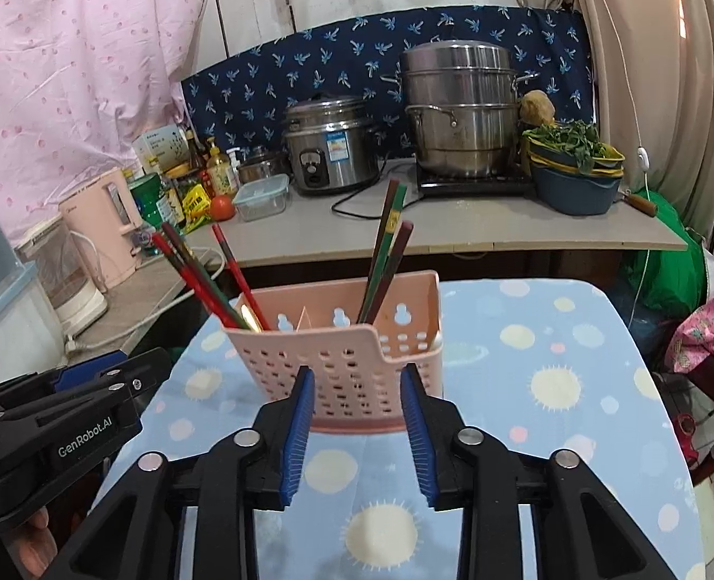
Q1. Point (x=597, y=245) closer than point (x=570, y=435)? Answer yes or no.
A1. no

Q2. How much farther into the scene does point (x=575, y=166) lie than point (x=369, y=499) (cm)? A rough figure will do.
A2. 24

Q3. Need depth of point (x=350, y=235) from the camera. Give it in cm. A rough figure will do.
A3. 63

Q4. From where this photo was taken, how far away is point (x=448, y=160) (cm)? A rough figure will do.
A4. 68

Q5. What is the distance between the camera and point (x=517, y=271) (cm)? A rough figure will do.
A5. 68

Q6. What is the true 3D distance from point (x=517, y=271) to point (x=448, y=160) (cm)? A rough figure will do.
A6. 30

